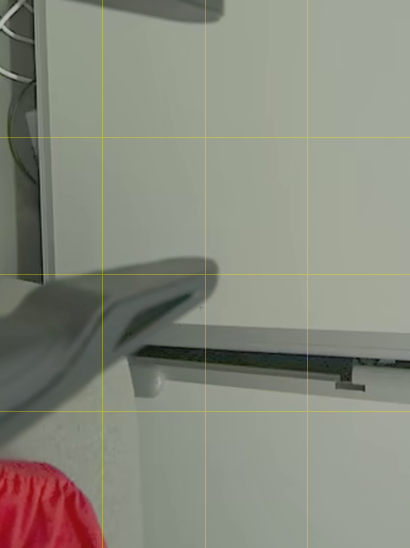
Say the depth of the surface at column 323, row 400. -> 75.4 cm
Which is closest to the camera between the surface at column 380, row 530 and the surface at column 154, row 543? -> the surface at column 380, row 530
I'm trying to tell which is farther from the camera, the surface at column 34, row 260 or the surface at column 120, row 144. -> the surface at column 34, row 260
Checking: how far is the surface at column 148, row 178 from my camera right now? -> 79.6 cm
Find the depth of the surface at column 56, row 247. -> 87.1 cm
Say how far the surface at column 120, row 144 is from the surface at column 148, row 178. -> 6.3 cm
